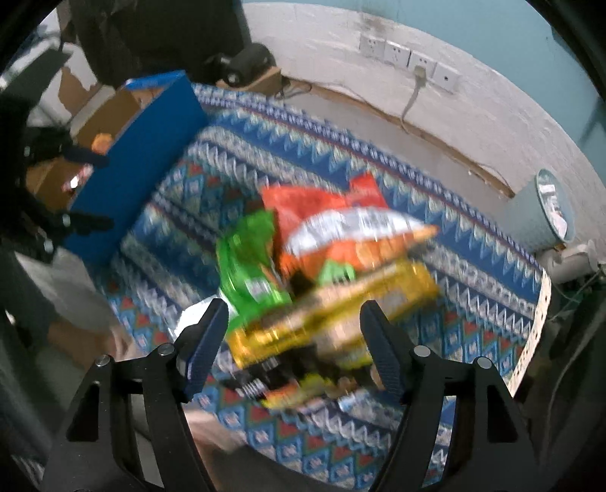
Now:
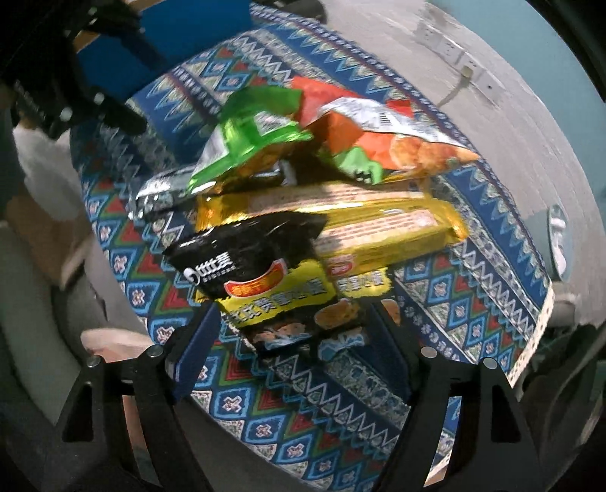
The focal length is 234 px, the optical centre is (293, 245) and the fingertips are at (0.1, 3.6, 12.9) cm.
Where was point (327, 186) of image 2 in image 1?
[314, 291]
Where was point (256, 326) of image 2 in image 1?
[291, 405]
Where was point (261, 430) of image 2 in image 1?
[314, 463]
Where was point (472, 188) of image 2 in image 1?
[446, 231]
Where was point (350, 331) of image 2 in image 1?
[357, 390]
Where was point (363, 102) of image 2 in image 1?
[325, 219]
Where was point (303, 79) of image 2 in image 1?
[271, 188]
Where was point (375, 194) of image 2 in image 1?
[355, 286]
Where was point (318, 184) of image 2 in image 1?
[307, 293]
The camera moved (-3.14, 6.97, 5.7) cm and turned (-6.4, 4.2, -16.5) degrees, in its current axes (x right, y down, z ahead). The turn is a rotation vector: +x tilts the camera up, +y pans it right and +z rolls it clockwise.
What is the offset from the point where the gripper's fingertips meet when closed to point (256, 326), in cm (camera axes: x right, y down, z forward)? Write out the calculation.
Match in image 1: (291, 405)
Lens distortion: too large to triangulate
Depth by eye ≈ 12.9 cm
Right of the camera ≈ -2.2 cm
Down from the camera ≈ 4.7 cm
From the fingertips = (right, down, depth) − fingertips = (-2.2, 4.7, 12.9) − (0.1, 3.6, 12.9) = (-2.3, 1.1, 0.0) cm
Is that point where the fingertips would close? maybe
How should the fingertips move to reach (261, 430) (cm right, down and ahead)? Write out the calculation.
Match in image 1: (314, 463)
Lens distortion: too large to triangulate
Depth by eye ≈ 14.0 cm
Right of the camera ≈ -2.5 cm
Down from the camera ≈ 14.6 cm
From the fingertips = (right, down, depth) − fingertips = (-2.5, 14.6, 14.0) − (0.1, 3.6, 12.9) = (-2.6, 11.0, 1.1) cm
Is that point where the fingertips would close? no
